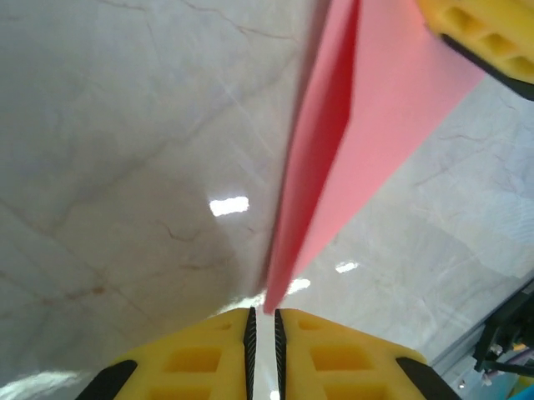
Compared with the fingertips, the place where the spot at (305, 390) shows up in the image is lower.
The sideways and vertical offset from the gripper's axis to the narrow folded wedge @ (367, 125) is 3 centimetres to the right and 5 centimetres up.
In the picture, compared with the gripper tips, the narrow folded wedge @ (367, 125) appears higher.
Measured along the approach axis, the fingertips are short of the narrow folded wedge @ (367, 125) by 4 centimetres.
